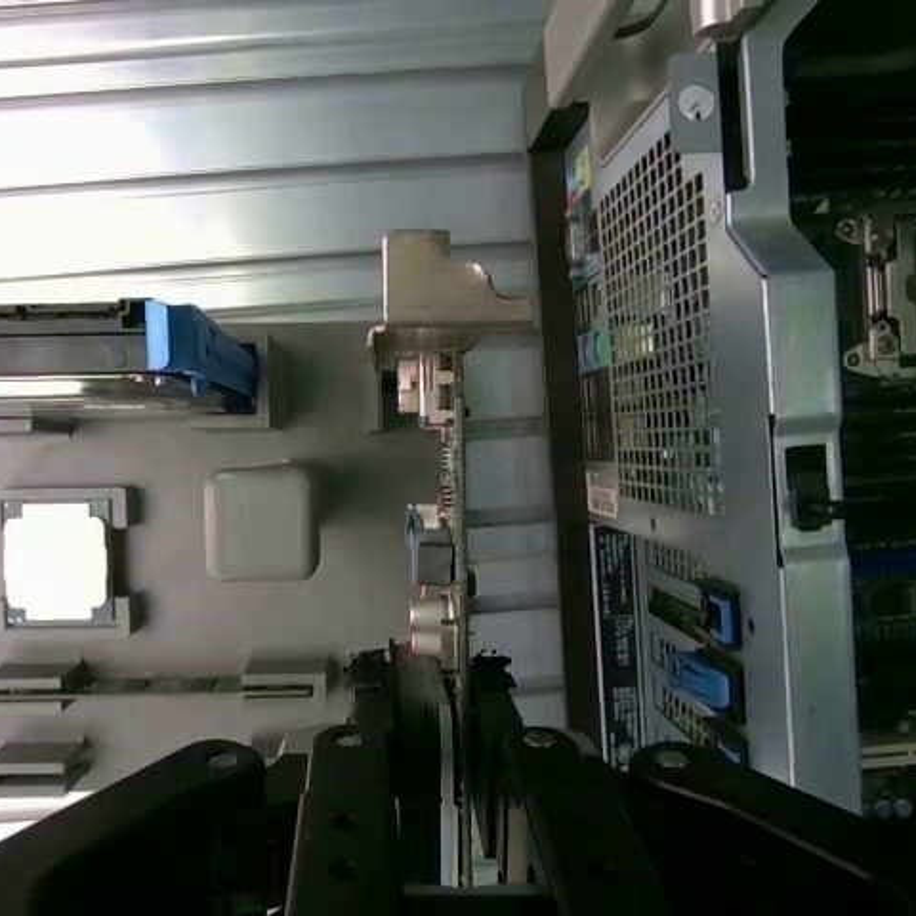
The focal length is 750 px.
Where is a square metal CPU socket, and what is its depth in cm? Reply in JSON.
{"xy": [60, 533], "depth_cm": 31.6}
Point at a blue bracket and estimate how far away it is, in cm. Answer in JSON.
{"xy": [187, 344], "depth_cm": 18.2}
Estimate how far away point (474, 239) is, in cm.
33.4
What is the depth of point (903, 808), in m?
0.322
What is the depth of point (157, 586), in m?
0.332
